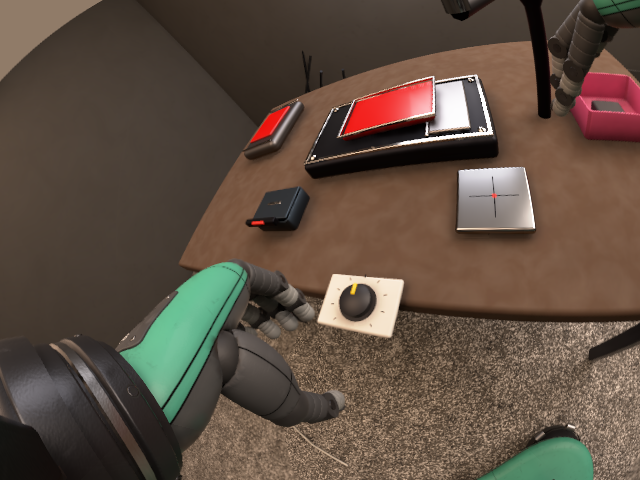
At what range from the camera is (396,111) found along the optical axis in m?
0.49

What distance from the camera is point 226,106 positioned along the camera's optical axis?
2.54 m

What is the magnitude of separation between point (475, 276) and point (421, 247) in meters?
0.10

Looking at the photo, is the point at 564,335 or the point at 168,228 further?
the point at 168,228

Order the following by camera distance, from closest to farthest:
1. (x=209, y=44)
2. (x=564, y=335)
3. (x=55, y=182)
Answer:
(x=564, y=335) → (x=55, y=182) → (x=209, y=44)

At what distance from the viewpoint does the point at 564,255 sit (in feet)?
0.82

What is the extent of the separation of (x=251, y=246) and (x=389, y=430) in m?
0.91

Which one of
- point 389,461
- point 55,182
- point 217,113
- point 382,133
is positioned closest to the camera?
point 382,133

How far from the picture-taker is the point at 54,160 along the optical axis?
1200 millimetres

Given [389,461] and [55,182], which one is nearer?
[389,461]

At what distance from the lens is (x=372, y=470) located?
0.76 m

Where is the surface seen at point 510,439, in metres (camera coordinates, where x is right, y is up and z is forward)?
(0.692, -0.725, 0.558)

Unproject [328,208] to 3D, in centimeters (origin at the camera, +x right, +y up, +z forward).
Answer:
(1.8, 6.8, 56.1)

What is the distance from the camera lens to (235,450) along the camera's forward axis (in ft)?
3.59

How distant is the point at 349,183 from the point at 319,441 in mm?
1114

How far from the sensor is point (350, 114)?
2.089 feet

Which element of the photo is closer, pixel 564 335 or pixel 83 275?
pixel 564 335

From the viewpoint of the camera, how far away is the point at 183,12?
1.58 meters

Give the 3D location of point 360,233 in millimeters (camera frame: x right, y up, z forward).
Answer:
(75, 12, 477)

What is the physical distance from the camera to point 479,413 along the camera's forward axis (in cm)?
68.8

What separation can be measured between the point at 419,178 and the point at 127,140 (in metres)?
2.38

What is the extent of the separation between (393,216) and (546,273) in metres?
0.28

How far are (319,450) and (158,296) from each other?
1890 millimetres
